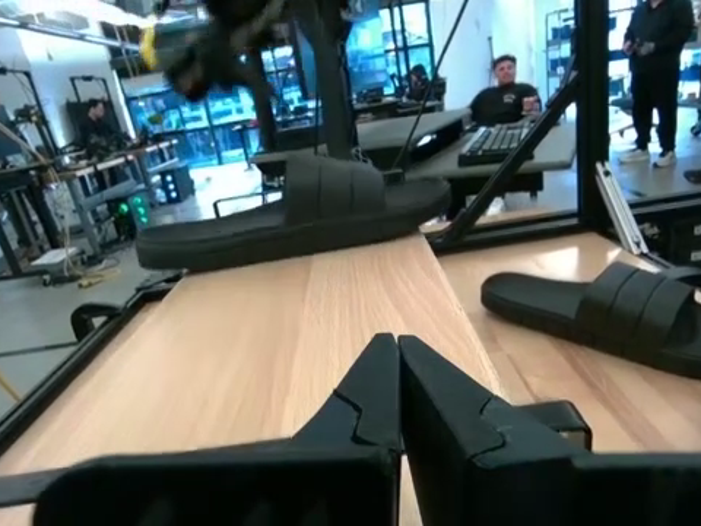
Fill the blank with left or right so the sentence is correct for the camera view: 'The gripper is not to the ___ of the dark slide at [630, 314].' right
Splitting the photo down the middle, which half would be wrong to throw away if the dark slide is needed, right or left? right
